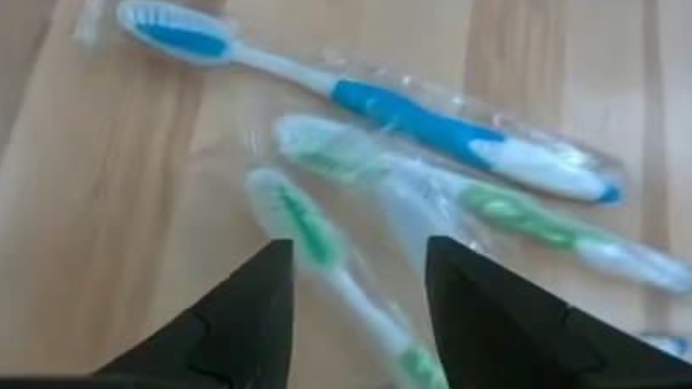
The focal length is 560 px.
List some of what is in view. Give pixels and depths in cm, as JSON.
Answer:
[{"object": "green toothbrush", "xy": [329, 254], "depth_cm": 16.6}]

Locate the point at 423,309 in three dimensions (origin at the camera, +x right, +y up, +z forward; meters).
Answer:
(0.024, -0.036, 0.178)

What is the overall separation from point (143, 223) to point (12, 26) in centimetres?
6.1

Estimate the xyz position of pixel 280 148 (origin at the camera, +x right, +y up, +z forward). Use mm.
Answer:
(-20, 14, 163)

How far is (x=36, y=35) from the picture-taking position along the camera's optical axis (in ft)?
0.451

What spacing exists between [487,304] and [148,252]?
0.096 meters

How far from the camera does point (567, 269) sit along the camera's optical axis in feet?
0.681

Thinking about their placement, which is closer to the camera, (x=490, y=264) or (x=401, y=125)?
(x=490, y=264)

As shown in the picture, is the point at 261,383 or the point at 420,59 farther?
the point at 420,59

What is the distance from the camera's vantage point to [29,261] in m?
0.131

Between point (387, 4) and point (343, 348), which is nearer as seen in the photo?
point (343, 348)

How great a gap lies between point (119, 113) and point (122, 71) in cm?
1.2

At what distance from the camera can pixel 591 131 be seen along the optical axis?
223 millimetres

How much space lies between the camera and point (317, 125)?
0.556 ft

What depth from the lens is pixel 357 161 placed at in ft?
0.570

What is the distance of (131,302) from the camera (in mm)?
140

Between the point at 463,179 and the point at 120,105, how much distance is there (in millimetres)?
111

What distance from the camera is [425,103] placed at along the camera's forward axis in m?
0.189
